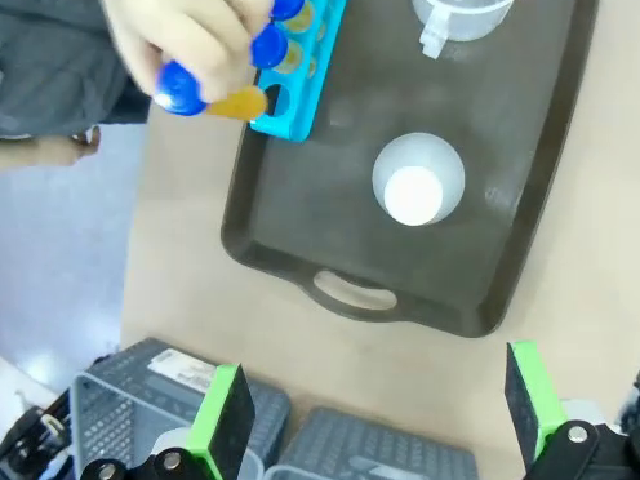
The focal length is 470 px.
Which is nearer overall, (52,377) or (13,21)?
(13,21)

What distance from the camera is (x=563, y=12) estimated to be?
362 millimetres

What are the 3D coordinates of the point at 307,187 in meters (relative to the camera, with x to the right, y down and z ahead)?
(-0.012, -0.051, 0.456)

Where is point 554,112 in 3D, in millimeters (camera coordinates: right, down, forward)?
(212, -115, 379)

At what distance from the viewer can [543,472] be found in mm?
79

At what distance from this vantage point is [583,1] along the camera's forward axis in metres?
0.346

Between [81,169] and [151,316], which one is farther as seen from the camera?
[81,169]

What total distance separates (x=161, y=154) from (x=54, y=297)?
1.616 meters

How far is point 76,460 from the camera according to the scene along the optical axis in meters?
0.460

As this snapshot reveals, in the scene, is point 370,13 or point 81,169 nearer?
point 370,13

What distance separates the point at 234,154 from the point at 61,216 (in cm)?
150.9

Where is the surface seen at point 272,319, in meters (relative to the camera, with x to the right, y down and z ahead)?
(-0.051, 0.086, 0.501)

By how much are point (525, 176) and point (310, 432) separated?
1.078ft

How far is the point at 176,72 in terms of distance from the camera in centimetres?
22.1

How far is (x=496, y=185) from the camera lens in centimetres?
41.3

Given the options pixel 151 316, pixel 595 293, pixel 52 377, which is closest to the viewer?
pixel 595 293

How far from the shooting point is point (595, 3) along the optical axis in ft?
1.088

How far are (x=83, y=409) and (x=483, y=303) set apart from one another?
44.5 centimetres

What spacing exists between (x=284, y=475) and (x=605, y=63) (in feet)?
1.828

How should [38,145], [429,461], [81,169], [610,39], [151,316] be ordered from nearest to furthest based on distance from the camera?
[610,39], [429,461], [151,316], [38,145], [81,169]

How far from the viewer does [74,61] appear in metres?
0.479

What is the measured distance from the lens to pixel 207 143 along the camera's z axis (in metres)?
0.476

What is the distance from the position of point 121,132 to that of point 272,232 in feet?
4.199
